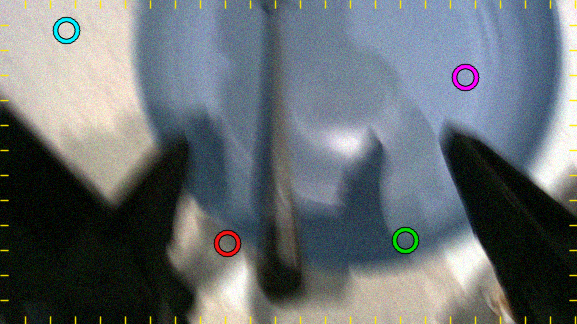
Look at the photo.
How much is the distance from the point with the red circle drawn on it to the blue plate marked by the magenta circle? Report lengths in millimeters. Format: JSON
{"result_mm": 152}
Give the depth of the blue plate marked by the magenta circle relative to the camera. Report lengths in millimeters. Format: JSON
{"result_mm": 170}
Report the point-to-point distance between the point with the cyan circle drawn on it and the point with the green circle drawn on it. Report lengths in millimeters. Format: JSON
{"result_mm": 202}
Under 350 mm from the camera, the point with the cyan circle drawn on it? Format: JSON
{"result": true}
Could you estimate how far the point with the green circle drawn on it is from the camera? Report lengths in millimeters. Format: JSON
{"result_mm": 157}
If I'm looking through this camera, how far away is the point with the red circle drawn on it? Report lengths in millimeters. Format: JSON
{"result_mm": 167}
